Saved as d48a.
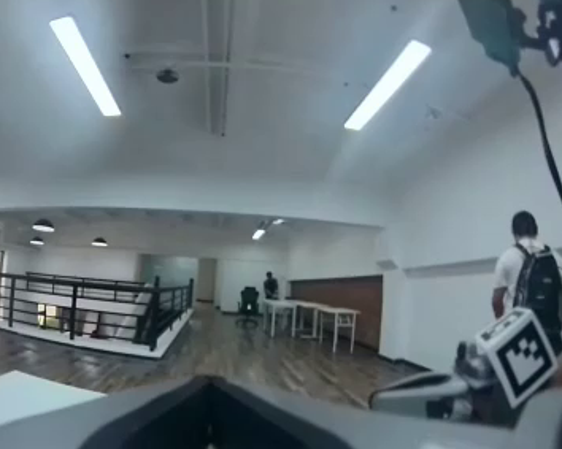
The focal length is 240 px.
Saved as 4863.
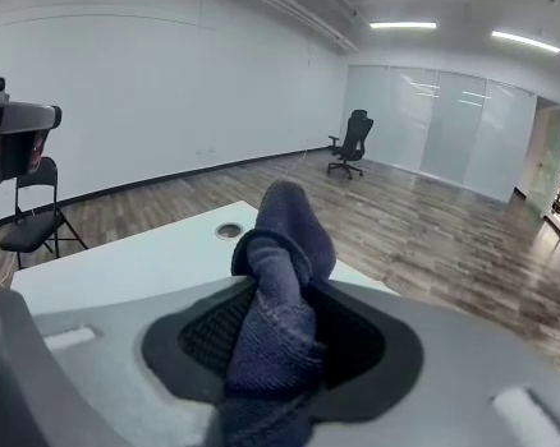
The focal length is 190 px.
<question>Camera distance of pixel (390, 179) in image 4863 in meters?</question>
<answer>It's 2.97 m away.</answer>
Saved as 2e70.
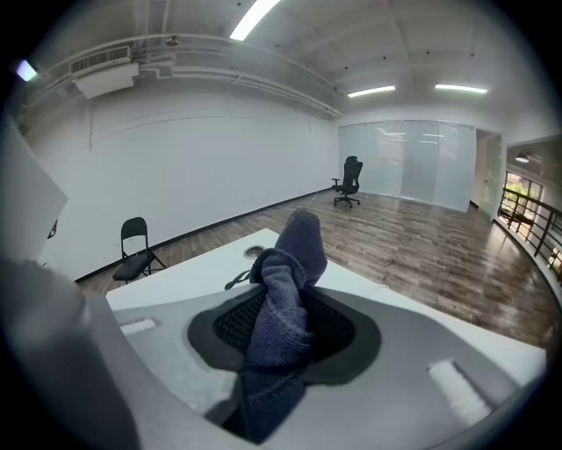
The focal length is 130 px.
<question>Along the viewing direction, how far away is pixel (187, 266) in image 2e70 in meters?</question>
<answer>0.31 m from the camera.</answer>
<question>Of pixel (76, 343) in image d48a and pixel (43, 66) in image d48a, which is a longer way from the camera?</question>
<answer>Pixel (76, 343) in image d48a is further.</answer>
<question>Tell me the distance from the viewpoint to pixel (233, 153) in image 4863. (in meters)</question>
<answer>About 2.90 m.</answer>
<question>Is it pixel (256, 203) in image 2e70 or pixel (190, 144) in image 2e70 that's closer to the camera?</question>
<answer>Pretty sure it's pixel (190, 144) in image 2e70.</answer>
